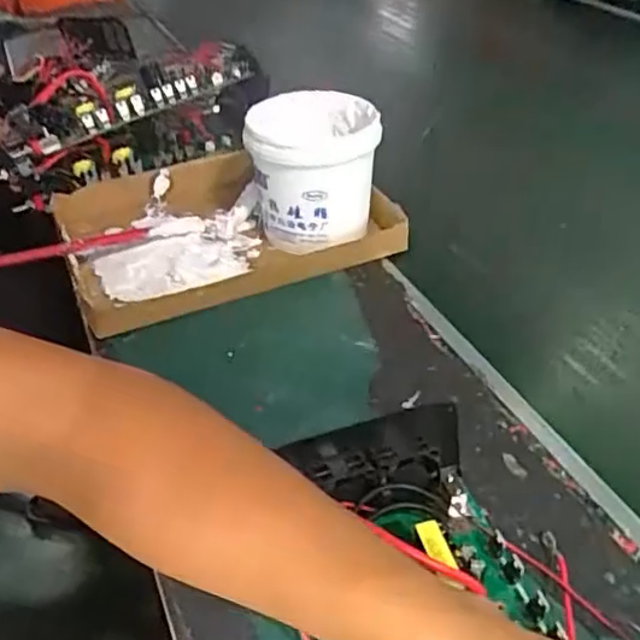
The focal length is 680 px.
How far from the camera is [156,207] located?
29.63 inches

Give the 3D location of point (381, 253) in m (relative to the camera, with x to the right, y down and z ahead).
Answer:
(0.059, -0.063, 0.655)

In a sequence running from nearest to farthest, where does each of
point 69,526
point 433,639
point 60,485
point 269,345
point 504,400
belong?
point 433,639
point 60,485
point 504,400
point 269,345
point 69,526

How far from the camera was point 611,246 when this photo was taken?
5.843 feet

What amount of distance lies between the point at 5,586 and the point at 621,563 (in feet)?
3.728

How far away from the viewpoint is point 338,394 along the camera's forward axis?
0.525m

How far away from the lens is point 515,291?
6.677 feet

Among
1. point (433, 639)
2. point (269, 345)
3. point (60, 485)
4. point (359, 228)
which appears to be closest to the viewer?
point (433, 639)

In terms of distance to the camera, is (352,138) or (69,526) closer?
(352,138)

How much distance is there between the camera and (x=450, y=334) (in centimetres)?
57.2

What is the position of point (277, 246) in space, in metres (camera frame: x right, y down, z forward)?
(-0.042, -0.073, 0.685)

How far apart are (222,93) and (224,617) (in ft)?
2.150

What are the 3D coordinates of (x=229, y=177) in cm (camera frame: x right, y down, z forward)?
(-10.5, -16.3, 79.6)

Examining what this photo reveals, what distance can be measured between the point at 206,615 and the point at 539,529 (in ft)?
0.687

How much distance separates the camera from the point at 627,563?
1.310 ft

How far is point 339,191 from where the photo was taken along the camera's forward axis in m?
0.623

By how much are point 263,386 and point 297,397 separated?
3.2 cm

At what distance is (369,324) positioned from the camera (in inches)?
23.09

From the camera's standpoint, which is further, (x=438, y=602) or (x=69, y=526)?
(x=69, y=526)

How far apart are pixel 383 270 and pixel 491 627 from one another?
424 mm

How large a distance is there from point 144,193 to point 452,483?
51.5 centimetres

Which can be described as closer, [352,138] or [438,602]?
[438,602]

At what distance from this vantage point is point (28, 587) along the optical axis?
1190mm
